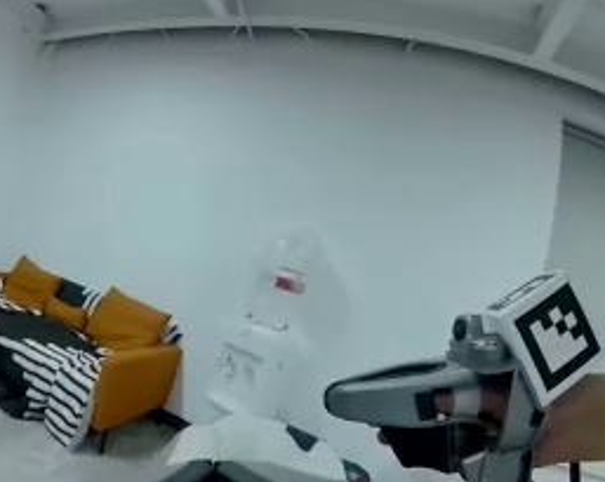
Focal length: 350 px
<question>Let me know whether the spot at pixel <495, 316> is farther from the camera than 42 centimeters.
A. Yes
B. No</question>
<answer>B</answer>
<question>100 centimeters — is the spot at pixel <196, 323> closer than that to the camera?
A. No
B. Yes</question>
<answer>A</answer>
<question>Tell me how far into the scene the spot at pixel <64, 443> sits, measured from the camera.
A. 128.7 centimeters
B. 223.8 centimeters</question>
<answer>A</answer>
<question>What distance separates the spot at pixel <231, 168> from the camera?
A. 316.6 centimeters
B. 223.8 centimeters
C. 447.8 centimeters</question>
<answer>B</answer>
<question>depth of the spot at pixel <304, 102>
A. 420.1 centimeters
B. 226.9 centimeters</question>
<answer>B</answer>
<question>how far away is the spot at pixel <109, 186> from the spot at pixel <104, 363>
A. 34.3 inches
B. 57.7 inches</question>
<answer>B</answer>
